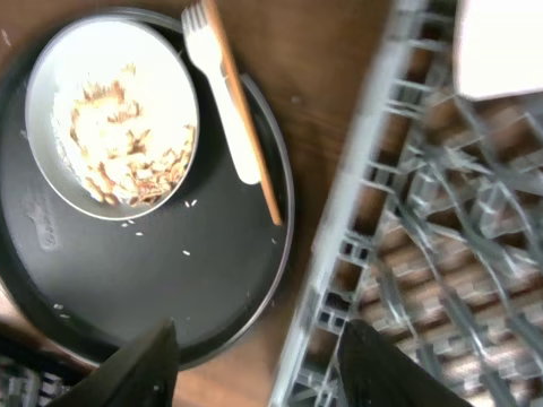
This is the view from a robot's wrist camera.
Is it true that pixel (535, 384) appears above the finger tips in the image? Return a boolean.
False.
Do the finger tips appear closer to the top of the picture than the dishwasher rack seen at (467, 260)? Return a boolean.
False.
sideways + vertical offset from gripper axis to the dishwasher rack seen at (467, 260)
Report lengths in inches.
Right 6.7 inches, down 3.8 inches.
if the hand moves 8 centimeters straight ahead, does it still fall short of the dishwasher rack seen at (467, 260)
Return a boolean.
True
